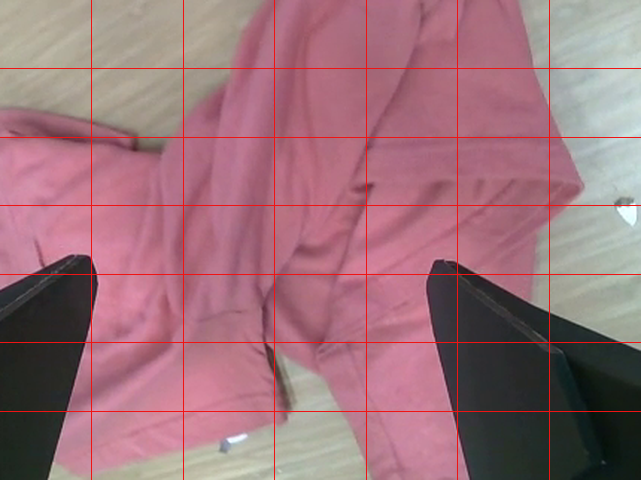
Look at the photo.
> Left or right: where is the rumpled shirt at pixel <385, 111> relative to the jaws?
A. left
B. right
B. right
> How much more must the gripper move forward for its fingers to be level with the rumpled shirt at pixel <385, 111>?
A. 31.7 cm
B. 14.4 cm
B. 14.4 cm
